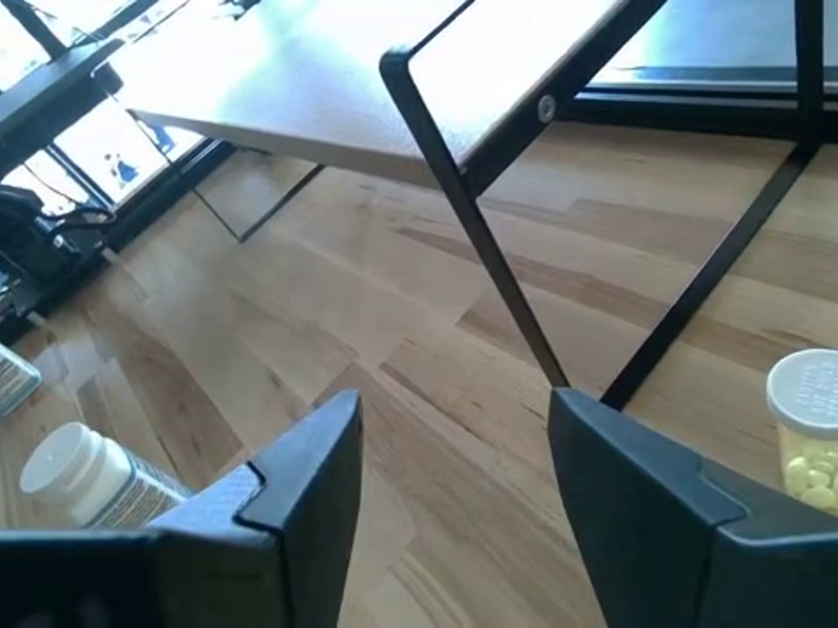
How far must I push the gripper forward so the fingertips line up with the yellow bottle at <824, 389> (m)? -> 0.047 m.
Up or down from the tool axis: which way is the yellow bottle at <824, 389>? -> Down.
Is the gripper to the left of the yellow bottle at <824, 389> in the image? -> Yes.
